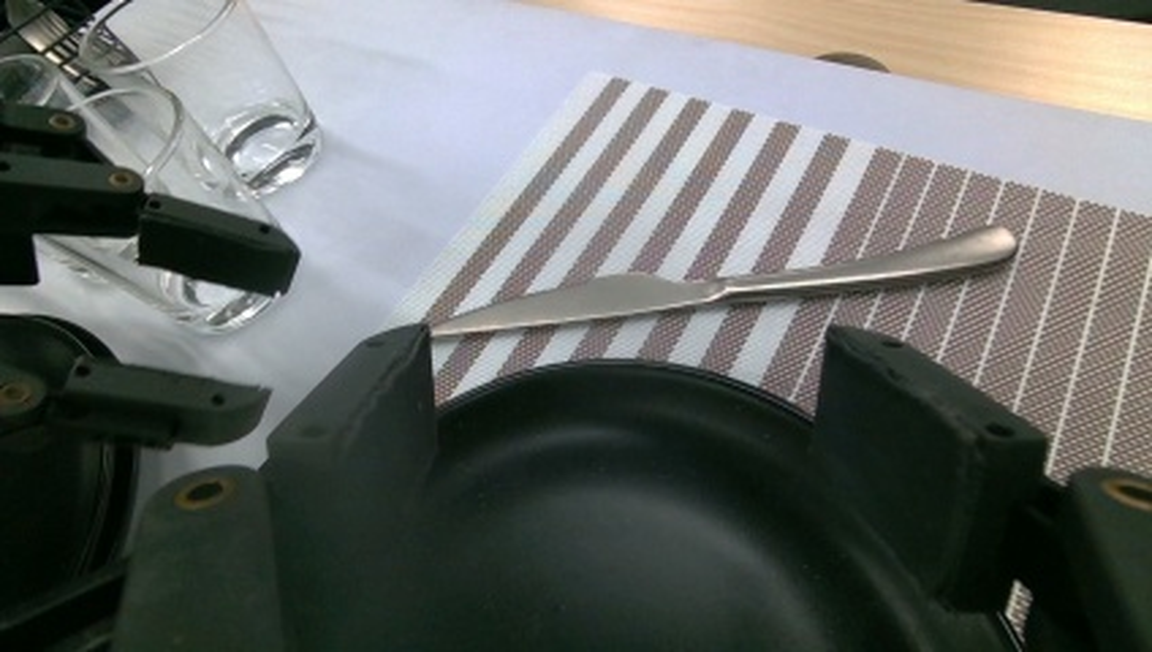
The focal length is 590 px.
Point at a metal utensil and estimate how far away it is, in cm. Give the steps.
Location: (620, 294)
Opposite edges: (445, 321), (1013, 247)
Size in pixels = sqrt((1013 - 445)**2 + (321 - 247)**2) = 573 px
Real size ~ 22.2 cm
Depth = focal length * real size / size in pixels = 590 * 22.2 / 573 = 22.9 cm
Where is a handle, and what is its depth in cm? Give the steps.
Location: (971, 251)
Opposite edges: (727, 300), (1015, 242)
Size in pixels = sqrt((1015 - 727)**2 + (300 - 242)**2) = 294 px
Real size ~ 10.8 cm
Depth = focal length * real size / size in pixels = 590 * 10.8 / 294 = 21.7 cm
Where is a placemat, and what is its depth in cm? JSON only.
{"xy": [675, 186], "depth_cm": 26.7}
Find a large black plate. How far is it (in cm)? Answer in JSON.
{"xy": [634, 525], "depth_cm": 18.8}
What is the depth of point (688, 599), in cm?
17.5
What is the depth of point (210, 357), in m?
0.266
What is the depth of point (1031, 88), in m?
0.283
